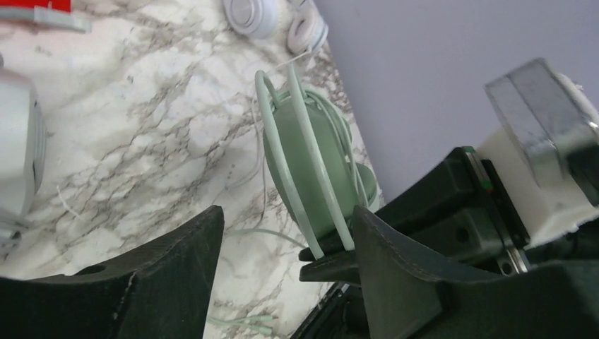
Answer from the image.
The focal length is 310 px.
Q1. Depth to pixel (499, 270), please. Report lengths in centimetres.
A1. Maybe 15.2 cm.

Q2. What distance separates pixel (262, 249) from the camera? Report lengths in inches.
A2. That's 18.0 in.

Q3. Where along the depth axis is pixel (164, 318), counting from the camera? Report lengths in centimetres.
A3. Somewhere near 8.2 cm.

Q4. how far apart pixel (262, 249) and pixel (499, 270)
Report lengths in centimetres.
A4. My estimate is 35.0 cm.

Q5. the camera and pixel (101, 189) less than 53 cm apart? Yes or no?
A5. yes

